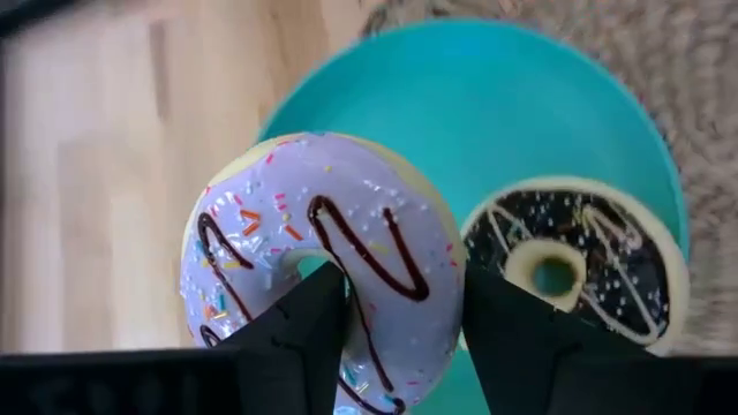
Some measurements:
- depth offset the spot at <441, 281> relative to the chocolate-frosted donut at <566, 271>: -5 cm
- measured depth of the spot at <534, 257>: 15 cm
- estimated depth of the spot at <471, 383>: 17 cm
